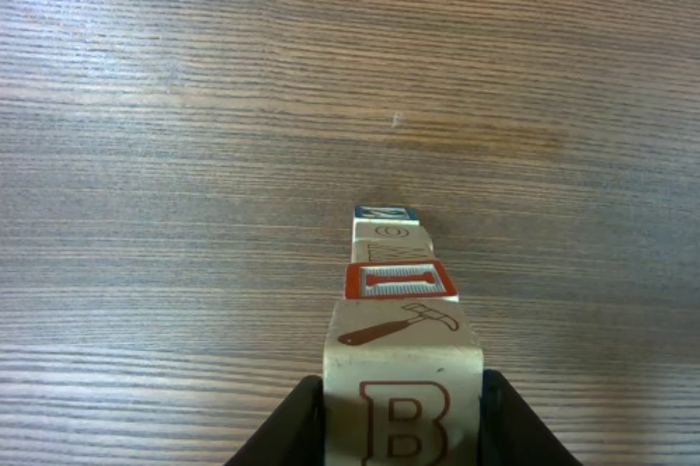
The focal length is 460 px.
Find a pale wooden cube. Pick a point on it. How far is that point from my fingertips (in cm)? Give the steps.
Where the fingertips would meet: at (397, 398), depth ≈ 9.5 cm
Pale wooden cube: at (403, 353), depth ≈ 8.7 cm
Forward = object depth - fingertip depth = 8.7 - 9.5 = -0.8 cm
Right of the fingertips ≈ 0.1 cm
Down from the fingertips ≈ -1.2 cm
Total distance = sqrt(forward^2 + right^2 + down^2) = sqrt((-0.8)^2 + 0.1^2 + (-1.2)^2) = 1.4 cm
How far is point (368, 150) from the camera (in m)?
0.223
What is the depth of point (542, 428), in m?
0.069
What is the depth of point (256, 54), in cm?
20.7
